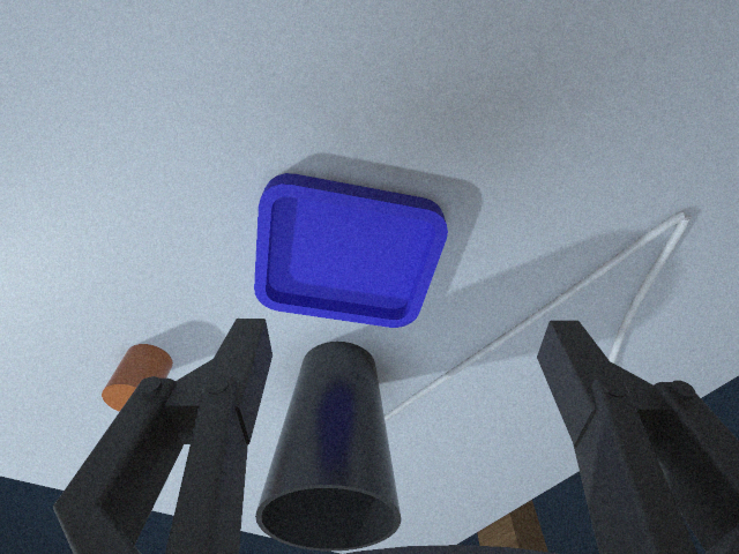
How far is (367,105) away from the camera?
196 millimetres

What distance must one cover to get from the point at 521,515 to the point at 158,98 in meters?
1.603

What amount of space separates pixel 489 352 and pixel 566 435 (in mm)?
132

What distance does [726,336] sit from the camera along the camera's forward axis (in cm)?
28.8

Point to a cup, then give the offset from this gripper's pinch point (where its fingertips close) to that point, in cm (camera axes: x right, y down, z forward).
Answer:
(331, 455), offset (-2.9, 7.2, 9.2)

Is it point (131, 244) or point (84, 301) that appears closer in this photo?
point (131, 244)

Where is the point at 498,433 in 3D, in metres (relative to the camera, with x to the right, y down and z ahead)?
(0.108, 0.132, 0.355)

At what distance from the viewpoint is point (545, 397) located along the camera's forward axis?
1.072ft

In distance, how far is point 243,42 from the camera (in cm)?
18.0

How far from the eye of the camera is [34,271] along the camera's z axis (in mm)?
252

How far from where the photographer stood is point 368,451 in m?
0.221

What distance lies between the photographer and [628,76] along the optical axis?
0.190 metres

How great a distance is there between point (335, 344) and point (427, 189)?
0.124m

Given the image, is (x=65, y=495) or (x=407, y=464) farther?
(x=407, y=464)

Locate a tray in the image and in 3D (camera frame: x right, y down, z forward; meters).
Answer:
(345, 251), at (-0.014, -0.015, 0.241)

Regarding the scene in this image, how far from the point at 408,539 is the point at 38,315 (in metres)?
0.429

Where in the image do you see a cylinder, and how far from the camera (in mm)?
(134, 371), 270 mm

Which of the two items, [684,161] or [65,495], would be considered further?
[684,161]

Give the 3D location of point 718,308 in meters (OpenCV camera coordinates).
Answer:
(0.226, 0.021, 0.273)

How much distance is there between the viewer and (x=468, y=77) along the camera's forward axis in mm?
189
